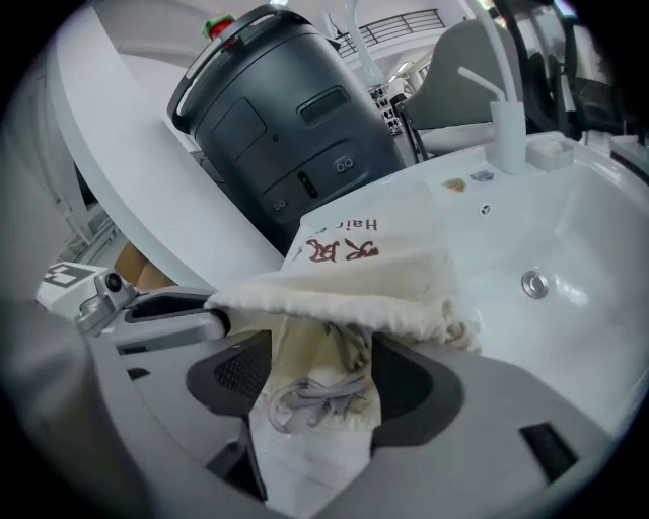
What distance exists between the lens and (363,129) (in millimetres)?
320

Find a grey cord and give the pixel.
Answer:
[309, 390]

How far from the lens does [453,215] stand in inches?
6.81

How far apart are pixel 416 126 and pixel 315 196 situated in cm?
45.7

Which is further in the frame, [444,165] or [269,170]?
[269,170]

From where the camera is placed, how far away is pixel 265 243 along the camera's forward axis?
1.660ft

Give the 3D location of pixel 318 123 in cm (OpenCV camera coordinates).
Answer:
(-0.8, -33.6, 31.1)

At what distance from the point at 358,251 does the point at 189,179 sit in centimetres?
47.4

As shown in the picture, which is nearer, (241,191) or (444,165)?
(444,165)

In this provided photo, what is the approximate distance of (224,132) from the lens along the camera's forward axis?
0.324 meters

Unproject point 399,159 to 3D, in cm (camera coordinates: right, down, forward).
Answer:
(23.3, -29.6, 39.0)

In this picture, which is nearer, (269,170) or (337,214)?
(337,214)

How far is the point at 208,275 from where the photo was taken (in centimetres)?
31.8

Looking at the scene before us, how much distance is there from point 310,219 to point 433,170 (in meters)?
0.272

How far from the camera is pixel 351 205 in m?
0.290

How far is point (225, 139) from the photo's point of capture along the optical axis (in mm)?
340

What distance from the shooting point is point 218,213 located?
0.377 meters

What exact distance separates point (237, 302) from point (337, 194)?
420 millimetres
